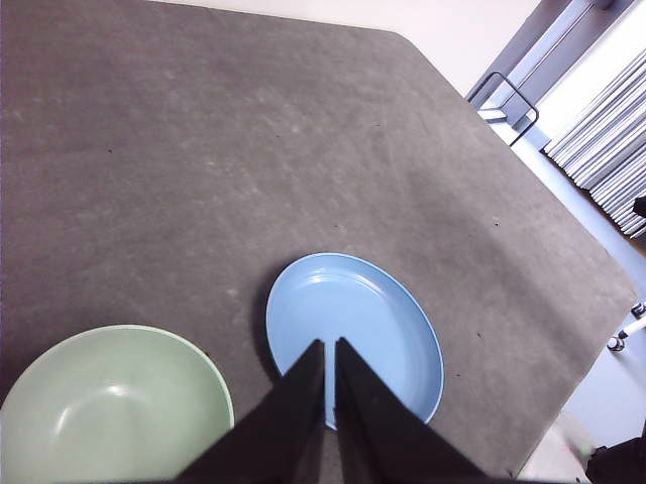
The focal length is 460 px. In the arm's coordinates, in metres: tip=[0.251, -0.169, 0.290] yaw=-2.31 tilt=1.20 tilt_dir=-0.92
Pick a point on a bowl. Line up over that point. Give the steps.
Bowl: pixel (114, 406)
Where the gripper would land: below the picture
Offset right in the picture ≈ -0.057 m
Offset up in the picture ≈ 0.089 m
Picture right, in the arm's axes = (cos(yaw), sin(yaw)) = (cos(-2.31), sin(-2.31)) = (-0.674, -0.739)
Picture up, in the arm's axes = (-sin(yaw), cos(yaw)) = (0.739, -0.674)
Move = offset right × picture right + offset up × picture up = -0.057 × (-0.674, -0.739) + 0.089 × (0.739, -0.674) = (0.104, -0.018) m
Target = tip + move = (0.251, -0.169) + (0.104, -0.018) = (0.355, -0.187) m
Distance to move = √(0.104² + (-0.018)²) = 0.106 m
Lined up before the move (within 0.02 m)? 0.106 ≥ 0.02, so no
